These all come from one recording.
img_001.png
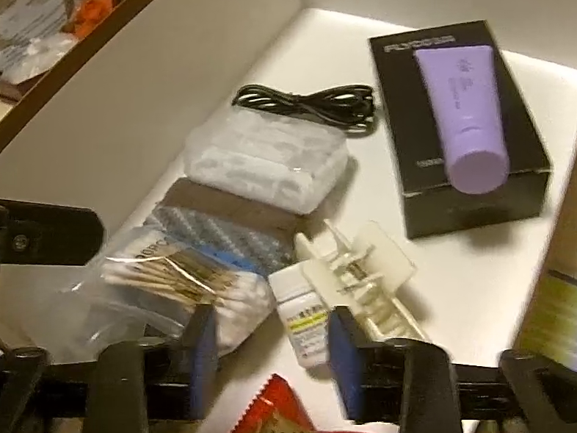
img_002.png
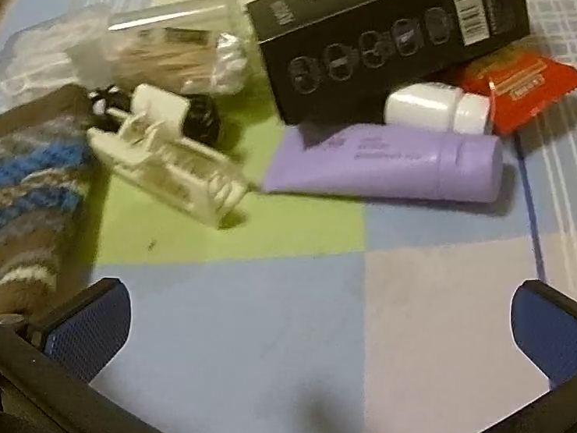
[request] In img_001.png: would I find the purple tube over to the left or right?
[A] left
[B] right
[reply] B
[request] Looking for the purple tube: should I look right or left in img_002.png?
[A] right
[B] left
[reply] A
